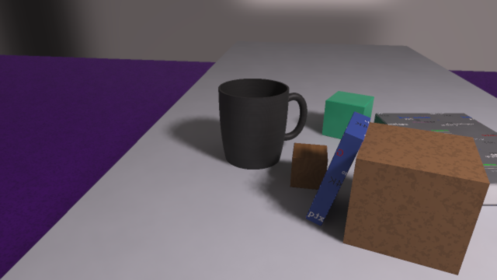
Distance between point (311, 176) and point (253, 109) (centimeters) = 9.8
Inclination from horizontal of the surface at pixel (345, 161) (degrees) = 90
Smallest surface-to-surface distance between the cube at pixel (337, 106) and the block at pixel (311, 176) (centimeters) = 10.9
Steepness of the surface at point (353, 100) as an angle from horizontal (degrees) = 1
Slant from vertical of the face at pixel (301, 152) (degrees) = 90
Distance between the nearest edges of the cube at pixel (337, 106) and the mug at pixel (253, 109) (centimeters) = 5.8
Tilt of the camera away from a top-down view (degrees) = 65
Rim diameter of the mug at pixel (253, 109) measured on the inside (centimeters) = 8.1
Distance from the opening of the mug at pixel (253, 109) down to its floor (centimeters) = 9.0
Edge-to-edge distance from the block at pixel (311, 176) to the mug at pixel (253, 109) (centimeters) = 2.0
